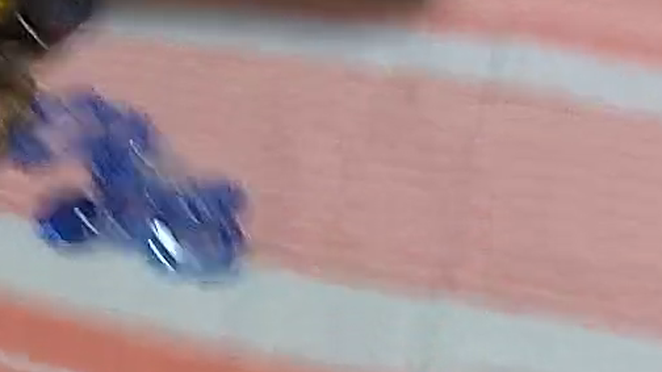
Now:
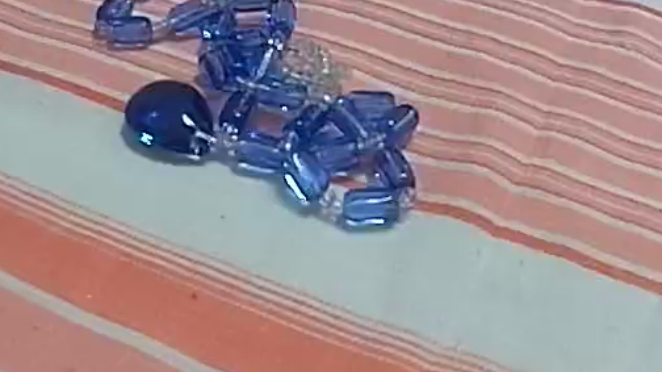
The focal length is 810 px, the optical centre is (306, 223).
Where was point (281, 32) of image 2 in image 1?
[144, 139]
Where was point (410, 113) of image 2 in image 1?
[240, 187]
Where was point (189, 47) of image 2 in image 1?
[78, 160]
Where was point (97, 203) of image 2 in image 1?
[21, 281]
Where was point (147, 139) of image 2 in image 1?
[52, 233]
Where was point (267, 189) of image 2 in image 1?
[138, 258]
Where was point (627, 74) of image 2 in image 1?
[413, 131]
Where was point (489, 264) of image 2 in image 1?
[300, 288]
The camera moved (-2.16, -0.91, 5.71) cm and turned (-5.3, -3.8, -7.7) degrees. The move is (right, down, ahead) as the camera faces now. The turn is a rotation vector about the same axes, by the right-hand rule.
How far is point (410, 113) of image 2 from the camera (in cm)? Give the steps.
Same point in image 1: (240, 187)
Lens distortion: small
With the camera's turn undone = (240, 187) rotated by (5.3, 3.8, 7.7) degrees = (304, 107)
Parallax in x = 304 − 410 = -106 px
Pixels from centre = 304 − 306 = -2 px
Depth = (focal length × move right − pixels from centre × move ahead) ÷ parallax = (810 × (-2.16) − (-2) × 5.71) ÷ (-106) = (-1749.6 − (-11.42)) ÷ (-106) = -1738.18 ÷ (-106) = 16.4 cm
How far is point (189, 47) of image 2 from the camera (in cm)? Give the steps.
Same point in image 1: (78, 160)
Lens distortion: too large to triangulate
Depth ≈ 17.7 cm
